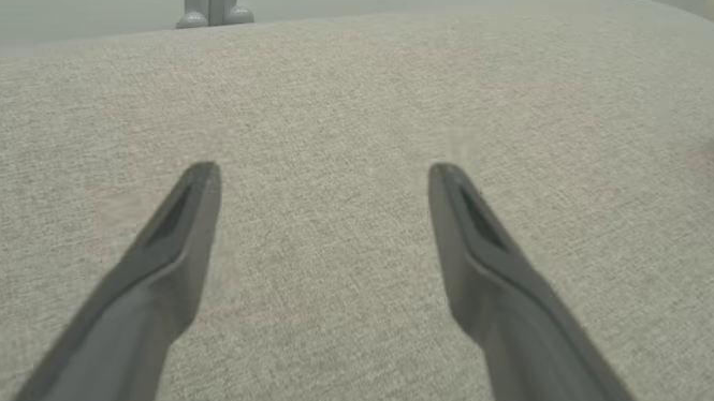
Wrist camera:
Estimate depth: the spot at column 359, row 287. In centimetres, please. Approximately 18.6 centimetres.
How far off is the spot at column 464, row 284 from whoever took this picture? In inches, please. About 3.4 inches from the camera.
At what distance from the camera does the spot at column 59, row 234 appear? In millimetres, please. The depth is 177 millimetres.
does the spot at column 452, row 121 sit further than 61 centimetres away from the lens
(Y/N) N
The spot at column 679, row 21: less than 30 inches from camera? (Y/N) Y
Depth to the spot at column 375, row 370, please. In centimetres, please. I'd estimate 16.6 centimetres.
